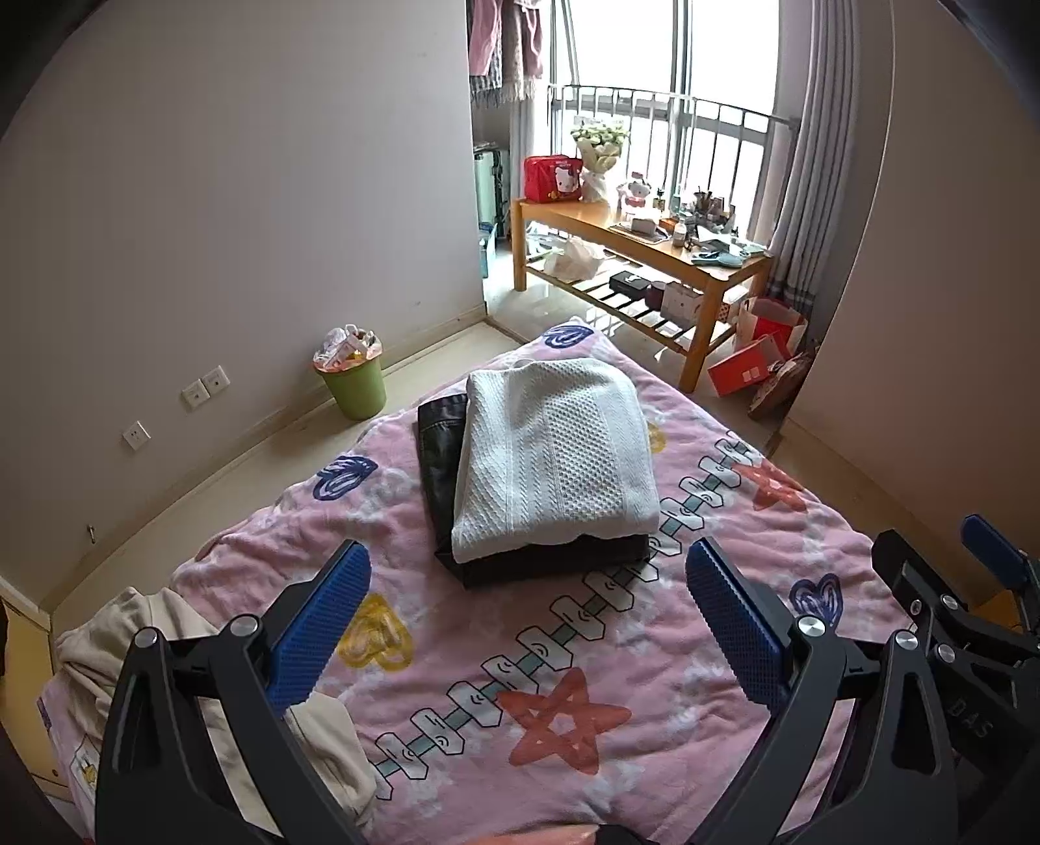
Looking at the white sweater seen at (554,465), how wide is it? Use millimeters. 279 millimeters.
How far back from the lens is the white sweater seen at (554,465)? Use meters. 0.552 meters.
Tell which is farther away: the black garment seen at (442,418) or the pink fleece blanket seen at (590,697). The black garment.
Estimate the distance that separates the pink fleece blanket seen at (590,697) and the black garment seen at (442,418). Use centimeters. 51.3 centimeters.
